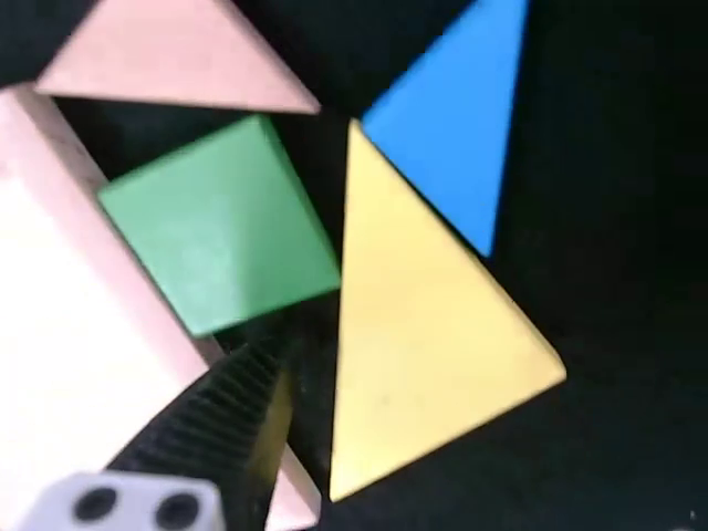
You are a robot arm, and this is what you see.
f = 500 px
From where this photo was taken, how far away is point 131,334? Point 131,334 sits about 11.7 cm away.
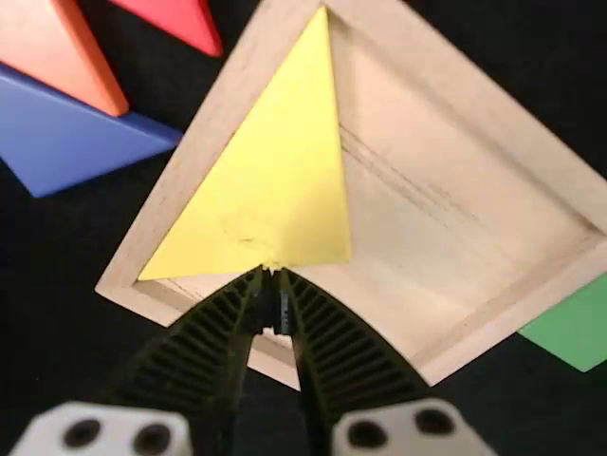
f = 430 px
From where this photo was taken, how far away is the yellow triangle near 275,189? The yellow triangle near 275,189 sits about 12.7 cm away.
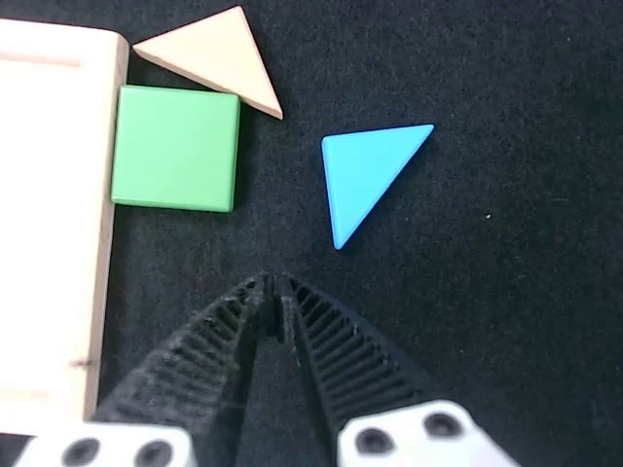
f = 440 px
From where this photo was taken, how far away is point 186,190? Point 186,190 sits about 13.5 cm away.
